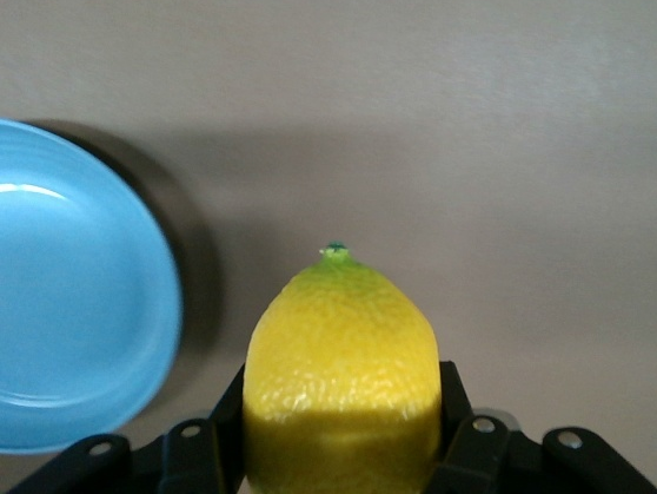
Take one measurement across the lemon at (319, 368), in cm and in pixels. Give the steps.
Actual size ≈ 5.3 cm
Endpoints: (245, 368), (438, 368)
Apparent size = 438 − 245 = 193 px
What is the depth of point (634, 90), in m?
0.258
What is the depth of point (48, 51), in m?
0.245
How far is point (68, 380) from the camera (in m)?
0.272
